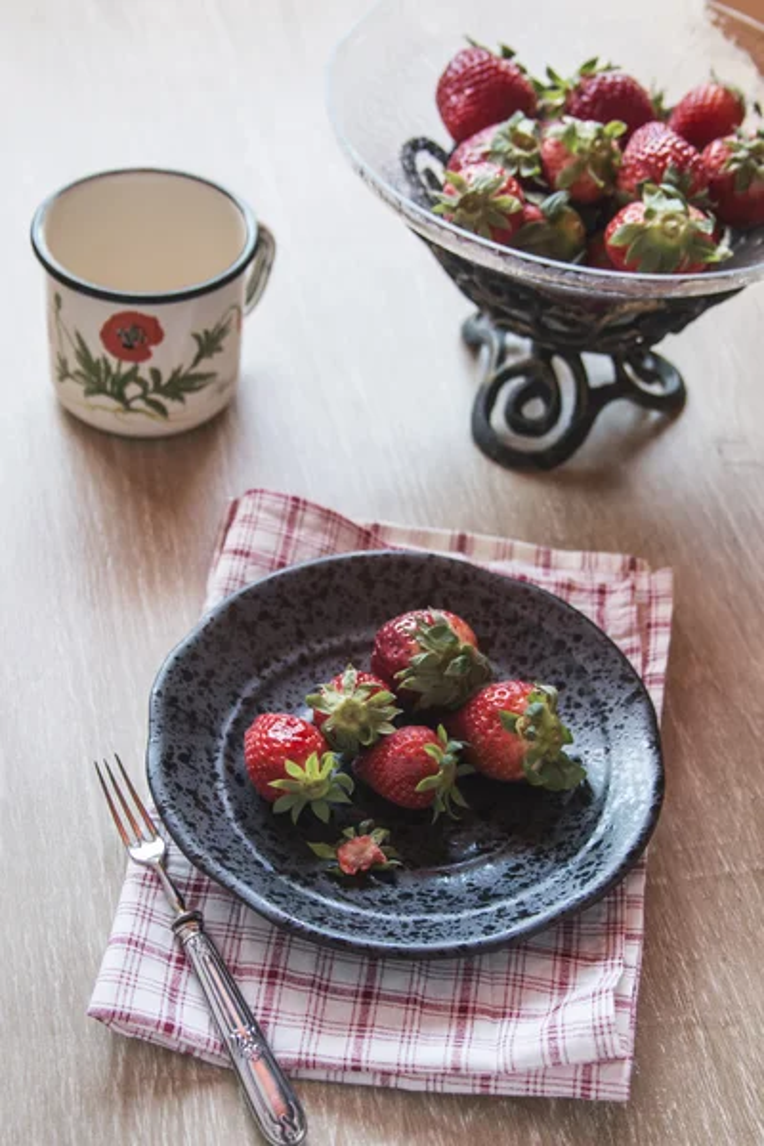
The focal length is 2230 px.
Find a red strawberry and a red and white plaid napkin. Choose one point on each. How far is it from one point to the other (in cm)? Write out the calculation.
Red strawberry: pixel (518, 736), depth ≈ 80.2 cm
Red and white plaid napkin: pixel (403, 1001), depth ≈ 76.7 cm
Gap across the image ≈ 9.8 cm
Depth gap = 80.2 − 76.7 = 3.5 cm
Distance = √(gap across the image² + depth gap²) = √(9.8² + 3.5²) = 10.4 cm
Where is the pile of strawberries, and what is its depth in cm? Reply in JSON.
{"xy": [409, 736], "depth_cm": 79.8}
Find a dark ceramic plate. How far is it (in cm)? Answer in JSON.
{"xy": [442, 858], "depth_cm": 80.1}
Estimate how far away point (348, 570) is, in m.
0.886
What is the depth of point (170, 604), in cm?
91.4
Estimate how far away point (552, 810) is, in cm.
81.8
